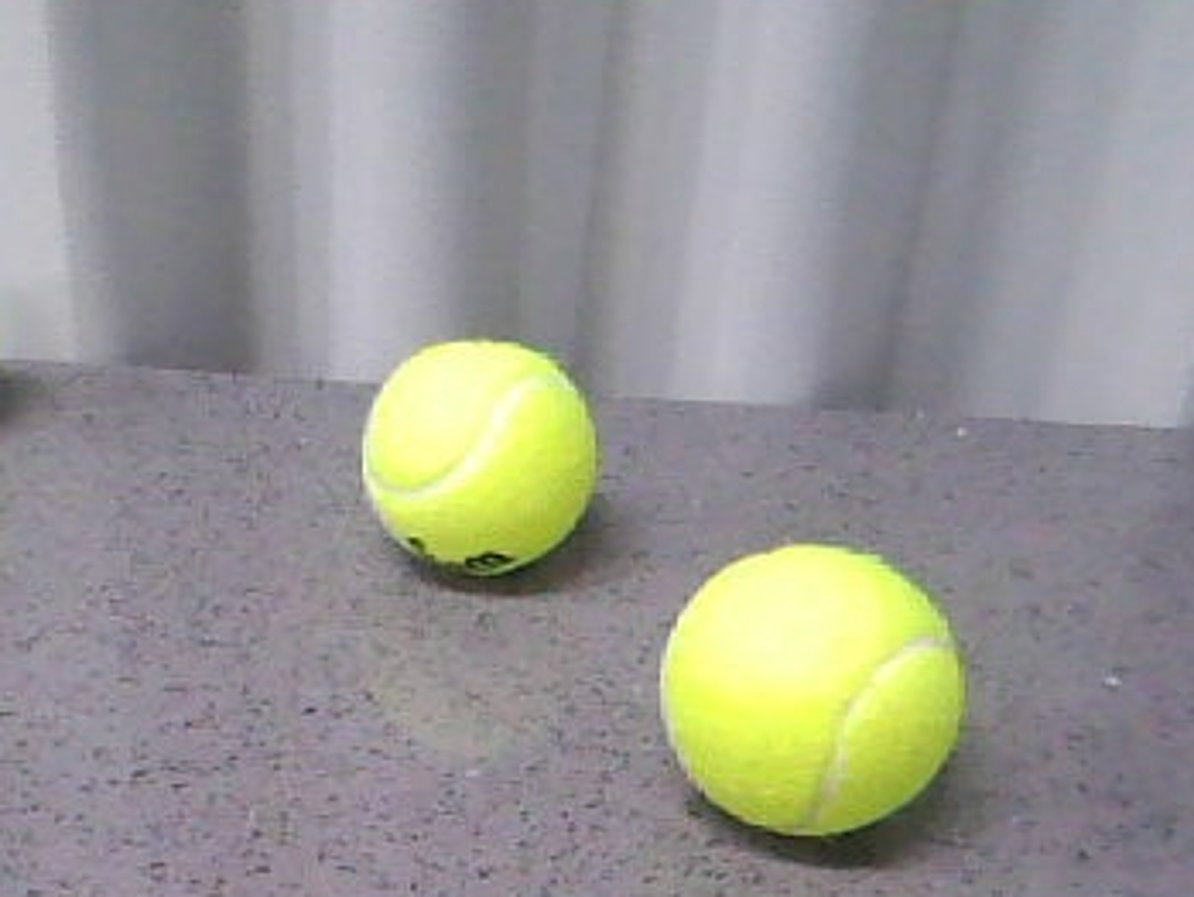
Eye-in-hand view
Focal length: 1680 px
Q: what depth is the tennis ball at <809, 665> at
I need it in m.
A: 0.36 m
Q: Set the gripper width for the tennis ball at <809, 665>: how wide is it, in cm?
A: 7 cm
